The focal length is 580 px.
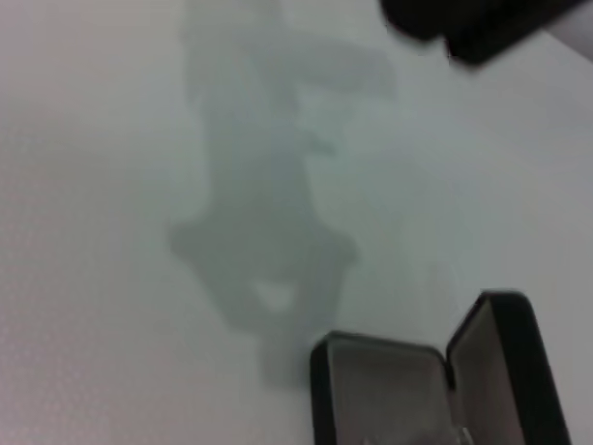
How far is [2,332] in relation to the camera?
0.196m

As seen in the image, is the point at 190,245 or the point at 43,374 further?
the point at 190,245

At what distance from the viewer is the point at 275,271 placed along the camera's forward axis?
26.4 centimetres

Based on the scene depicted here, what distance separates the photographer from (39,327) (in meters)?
0.203

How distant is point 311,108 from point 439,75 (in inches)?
5.21

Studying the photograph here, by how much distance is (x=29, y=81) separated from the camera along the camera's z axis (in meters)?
0.255

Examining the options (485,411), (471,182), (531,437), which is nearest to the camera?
(531,437)

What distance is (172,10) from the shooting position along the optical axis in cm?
32.2

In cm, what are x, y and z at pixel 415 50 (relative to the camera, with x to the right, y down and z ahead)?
(8.5, -12.3, 42.2)

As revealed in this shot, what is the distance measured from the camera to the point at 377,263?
0.298 meters

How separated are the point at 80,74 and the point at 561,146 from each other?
1.160 ft

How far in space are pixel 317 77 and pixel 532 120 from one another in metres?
0.196

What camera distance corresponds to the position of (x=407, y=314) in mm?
290

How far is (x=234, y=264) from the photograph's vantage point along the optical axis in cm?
25.5

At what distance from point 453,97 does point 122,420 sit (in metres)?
0.314

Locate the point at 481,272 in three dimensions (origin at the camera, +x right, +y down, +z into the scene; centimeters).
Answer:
(10.5, 2.8, 33.4)

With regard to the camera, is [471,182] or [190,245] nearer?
[190,245]

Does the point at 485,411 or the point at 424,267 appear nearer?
the point at 485,411

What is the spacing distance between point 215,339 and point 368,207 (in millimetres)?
122

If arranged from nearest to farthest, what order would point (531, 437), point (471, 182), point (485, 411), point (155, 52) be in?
1. point (531, 437)
2. point (485, 411)
3. point (155, 52)
4. point (471, 182)

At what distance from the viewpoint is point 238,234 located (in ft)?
0.866

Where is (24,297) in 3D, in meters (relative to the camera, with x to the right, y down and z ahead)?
(-0.094, 0.026, 0.206)

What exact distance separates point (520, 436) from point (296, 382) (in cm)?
8.8
